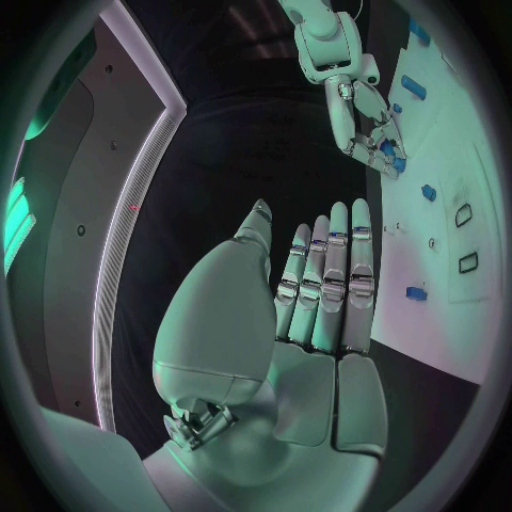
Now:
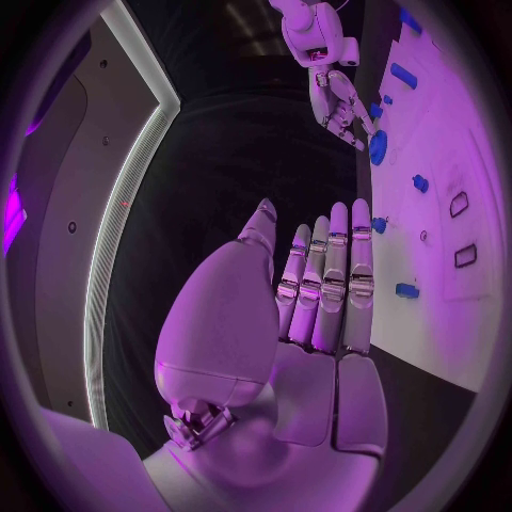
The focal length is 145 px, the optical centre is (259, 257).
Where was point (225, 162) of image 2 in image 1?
[233, 165]
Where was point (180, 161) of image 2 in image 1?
[188, 165]
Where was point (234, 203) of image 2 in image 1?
[243, 206]
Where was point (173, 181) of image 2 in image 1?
[181, 185]
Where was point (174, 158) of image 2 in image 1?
[181, 161]
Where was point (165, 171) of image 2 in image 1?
[173, 174]
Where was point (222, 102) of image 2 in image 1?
[228, 105]
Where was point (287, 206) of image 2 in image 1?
[296, 209]
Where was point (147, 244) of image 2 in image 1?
[156, 247]
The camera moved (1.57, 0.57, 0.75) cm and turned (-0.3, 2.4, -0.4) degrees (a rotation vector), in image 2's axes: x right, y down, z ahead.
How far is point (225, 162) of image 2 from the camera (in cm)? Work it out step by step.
Same point in image 1: (233, 165)
Lens distortion: too large to triangulate
Depth ≈ 76.7 cm
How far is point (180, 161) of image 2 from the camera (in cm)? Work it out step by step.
Same point in image 1: (188, 165)
Lens distortion: too large to triangulate
Depth ≈ 86.2 cm
